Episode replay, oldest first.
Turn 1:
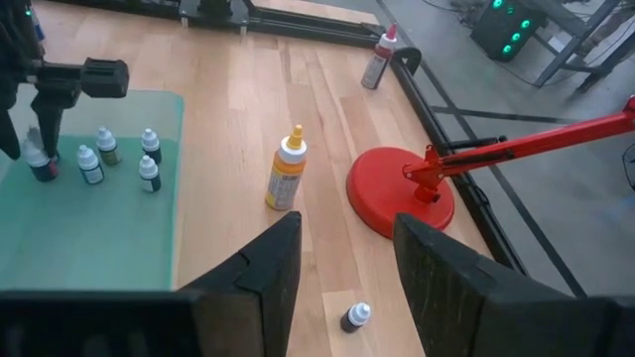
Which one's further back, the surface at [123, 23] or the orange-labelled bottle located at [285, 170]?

surface at [123, 23]

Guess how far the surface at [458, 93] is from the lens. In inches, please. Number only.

105.9

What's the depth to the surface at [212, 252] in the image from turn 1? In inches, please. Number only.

13.3

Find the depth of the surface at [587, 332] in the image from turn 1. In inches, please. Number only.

1.5

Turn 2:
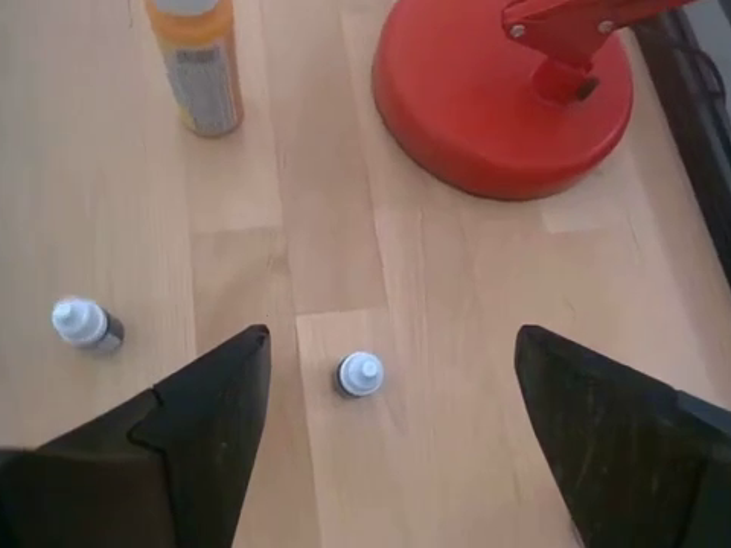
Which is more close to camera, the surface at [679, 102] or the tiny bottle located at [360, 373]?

tiny bottle located at [360, 373]

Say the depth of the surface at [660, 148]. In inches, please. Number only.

12.2

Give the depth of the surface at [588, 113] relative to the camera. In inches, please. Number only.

10.9

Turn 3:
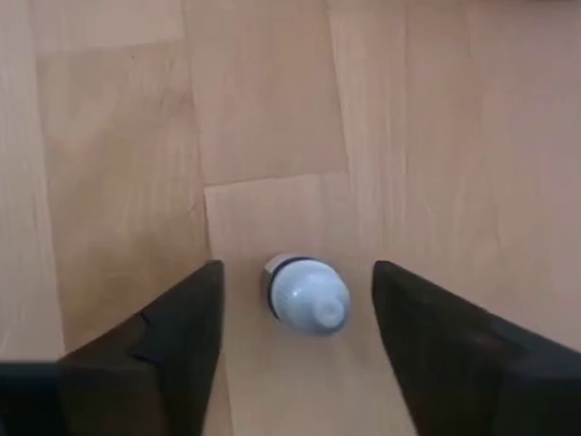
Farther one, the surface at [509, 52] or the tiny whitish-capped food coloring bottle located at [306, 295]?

surface at [509, 52]

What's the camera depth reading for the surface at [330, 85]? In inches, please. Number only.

5.4

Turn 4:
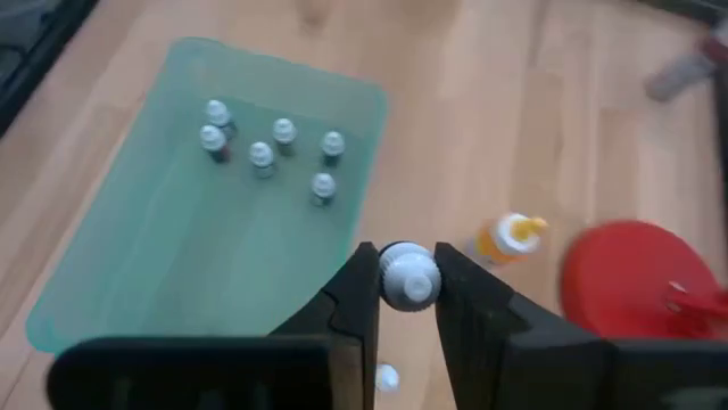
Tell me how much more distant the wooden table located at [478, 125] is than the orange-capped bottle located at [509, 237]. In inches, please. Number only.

5.6

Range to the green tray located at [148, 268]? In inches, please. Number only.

12.1

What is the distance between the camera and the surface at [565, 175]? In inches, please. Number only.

15.6

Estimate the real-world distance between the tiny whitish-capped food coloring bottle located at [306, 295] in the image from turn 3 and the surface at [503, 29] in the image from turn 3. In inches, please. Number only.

4.9

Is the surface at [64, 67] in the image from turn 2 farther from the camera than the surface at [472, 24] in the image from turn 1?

no

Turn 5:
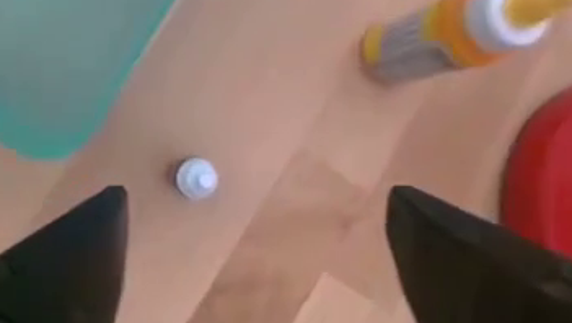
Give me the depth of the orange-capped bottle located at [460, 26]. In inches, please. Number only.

8.9

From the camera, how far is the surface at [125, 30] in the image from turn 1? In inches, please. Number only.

21.8

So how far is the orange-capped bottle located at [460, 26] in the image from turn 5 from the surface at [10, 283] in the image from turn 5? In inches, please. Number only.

8.1

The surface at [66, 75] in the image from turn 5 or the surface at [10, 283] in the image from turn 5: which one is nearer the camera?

surface at [10, 283] in the image from turn 5

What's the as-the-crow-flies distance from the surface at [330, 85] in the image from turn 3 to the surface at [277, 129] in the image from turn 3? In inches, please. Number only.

0.9

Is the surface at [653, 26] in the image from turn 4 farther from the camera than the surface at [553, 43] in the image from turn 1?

no

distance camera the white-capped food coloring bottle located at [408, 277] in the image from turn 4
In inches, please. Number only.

3.6

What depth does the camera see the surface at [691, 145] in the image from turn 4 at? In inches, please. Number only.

17.1

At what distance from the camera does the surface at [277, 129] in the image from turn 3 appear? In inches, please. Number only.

5.3

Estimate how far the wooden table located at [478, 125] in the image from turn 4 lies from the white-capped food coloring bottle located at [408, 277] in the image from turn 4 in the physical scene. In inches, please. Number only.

13.6

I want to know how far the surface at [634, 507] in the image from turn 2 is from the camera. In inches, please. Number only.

2.7

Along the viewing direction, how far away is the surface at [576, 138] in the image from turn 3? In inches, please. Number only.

6.0

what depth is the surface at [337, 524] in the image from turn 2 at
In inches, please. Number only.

8.6

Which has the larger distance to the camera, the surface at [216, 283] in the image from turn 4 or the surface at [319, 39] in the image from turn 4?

surface at [319, 39] in the image from turn 4

